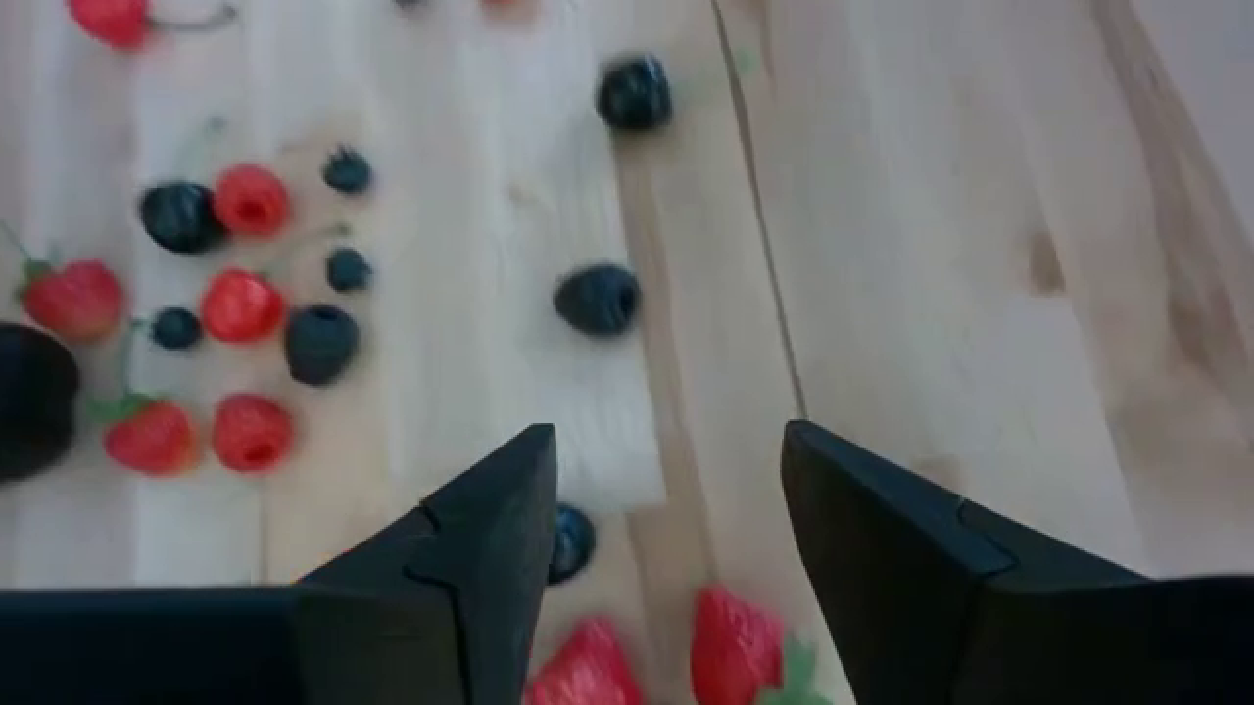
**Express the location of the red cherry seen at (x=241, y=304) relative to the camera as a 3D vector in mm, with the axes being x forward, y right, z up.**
(203, -122, 15)

